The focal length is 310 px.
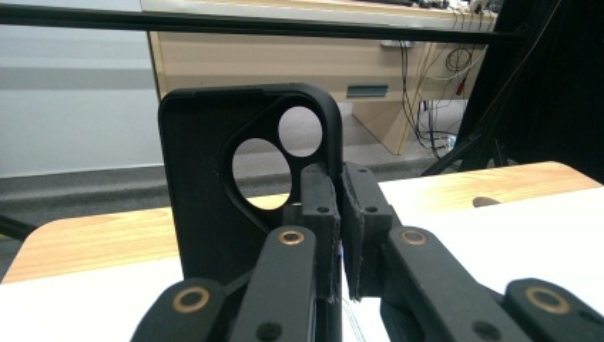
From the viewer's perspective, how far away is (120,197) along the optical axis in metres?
1.269

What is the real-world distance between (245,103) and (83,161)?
1406mm

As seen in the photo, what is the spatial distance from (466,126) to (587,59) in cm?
45.7

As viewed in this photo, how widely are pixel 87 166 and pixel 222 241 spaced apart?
4.544 feet

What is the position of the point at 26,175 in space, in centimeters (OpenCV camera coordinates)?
(-110.0, 2.2, 122.0)

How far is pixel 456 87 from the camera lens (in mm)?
1593

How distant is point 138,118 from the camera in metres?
1.204

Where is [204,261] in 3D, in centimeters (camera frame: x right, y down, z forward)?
(-5.4, 5.0, 16.9)

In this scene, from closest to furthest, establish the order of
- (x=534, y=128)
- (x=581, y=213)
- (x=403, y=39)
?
(x=581, y=213)
(x=403, y=39)
(x=534, y=128)

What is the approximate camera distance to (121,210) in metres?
1.222

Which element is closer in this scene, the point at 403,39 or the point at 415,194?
the point at 415,194

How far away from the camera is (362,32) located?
965 millimetres

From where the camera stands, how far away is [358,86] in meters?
1.455

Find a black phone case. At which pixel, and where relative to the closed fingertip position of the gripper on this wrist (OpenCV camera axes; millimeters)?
(214, 185), offset (-54, 0, 42)

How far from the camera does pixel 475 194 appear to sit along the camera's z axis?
45.0cm

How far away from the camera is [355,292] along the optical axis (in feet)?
0.278

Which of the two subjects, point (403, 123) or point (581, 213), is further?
point (403, 123)

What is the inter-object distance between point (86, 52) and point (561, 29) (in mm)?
1693
